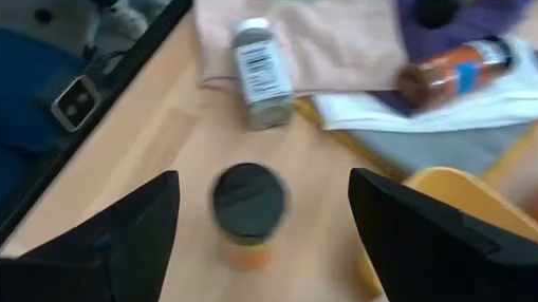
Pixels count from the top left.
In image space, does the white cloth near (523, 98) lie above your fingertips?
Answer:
Yep.
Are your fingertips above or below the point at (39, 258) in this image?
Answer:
In the image, the fingertips are above the point at (39, 258).
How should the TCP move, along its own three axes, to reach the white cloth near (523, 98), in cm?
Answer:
It's 27 cm right, 3 cm down and 22 cm forward in the gripper's frame.
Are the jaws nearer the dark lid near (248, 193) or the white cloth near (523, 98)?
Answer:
Pretty sure it's the dark lid.
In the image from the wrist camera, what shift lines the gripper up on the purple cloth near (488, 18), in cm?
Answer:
Correction is 28 cm right and 4 cm up.
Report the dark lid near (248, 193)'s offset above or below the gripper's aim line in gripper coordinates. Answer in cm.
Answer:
In the gripper frame, the vertical correction needed to align with the dark lid near (248, 193) is 5 cm down.
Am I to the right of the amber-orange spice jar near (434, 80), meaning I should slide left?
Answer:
nope
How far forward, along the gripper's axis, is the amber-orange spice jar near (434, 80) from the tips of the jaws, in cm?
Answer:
About 21 cm.
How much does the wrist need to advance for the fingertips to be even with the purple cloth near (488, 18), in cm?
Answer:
31 cm ahead.
